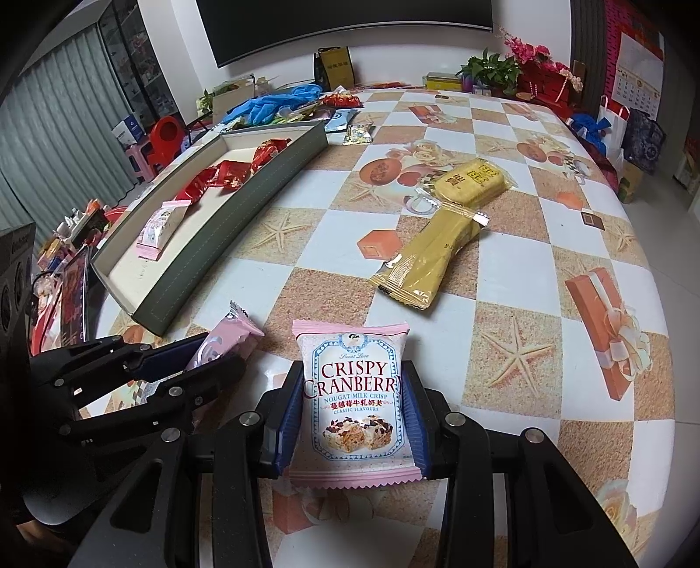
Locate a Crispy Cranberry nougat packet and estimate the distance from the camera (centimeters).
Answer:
(352,393), 10.1 centimeters

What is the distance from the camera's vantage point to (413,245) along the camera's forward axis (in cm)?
16.6

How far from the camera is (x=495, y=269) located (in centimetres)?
16.3

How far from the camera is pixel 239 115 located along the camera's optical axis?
0.386m

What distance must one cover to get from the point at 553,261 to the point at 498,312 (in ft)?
0.232

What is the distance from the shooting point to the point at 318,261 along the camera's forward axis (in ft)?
0.625

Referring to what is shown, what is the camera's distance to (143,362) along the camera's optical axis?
0.114 m

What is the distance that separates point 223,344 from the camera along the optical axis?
0.454ft

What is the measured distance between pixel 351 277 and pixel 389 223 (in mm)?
57

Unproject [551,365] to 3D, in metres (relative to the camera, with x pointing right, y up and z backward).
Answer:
(0.114, -0.038, -0.122)

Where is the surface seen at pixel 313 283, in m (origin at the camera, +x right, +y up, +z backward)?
(-0.026, 0.011, -0.180)

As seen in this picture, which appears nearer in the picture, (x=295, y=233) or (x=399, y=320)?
(x=399, y=320)

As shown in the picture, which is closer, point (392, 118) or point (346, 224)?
point (346, 224)

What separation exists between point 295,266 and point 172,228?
17.7cm

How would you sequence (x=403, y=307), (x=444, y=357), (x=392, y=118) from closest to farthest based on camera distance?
(x=444, y=357) → (x=403, y=307) → (x=392, y=118)

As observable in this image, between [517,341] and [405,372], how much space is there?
0.079 m

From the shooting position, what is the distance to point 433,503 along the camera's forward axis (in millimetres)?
97

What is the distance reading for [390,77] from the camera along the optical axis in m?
1.202
